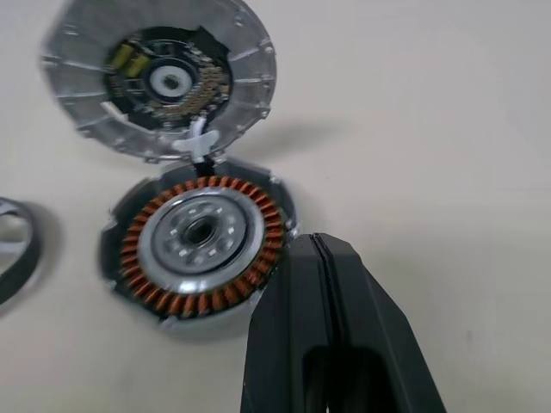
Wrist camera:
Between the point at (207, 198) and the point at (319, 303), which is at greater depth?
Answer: the point at (207, 198)
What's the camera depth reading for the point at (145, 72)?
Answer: Looks like 5.5 inches.
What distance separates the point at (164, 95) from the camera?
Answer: About 6.0 inches from the camera.
